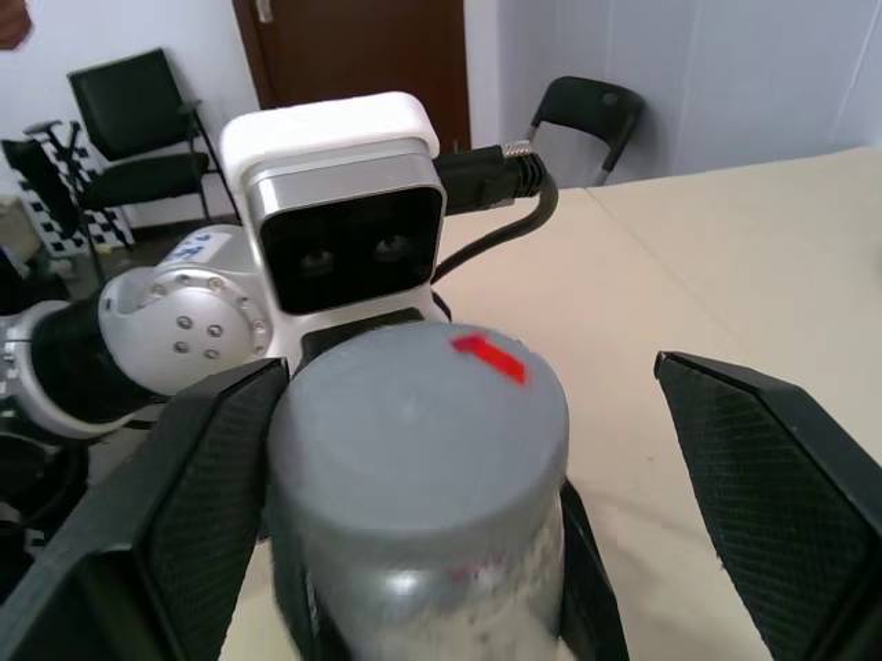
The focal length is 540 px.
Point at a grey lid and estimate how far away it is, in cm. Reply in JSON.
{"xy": [405, 441], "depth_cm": 7.9}
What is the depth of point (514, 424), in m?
0.080
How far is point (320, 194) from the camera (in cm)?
10.8
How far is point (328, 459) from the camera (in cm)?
8.2
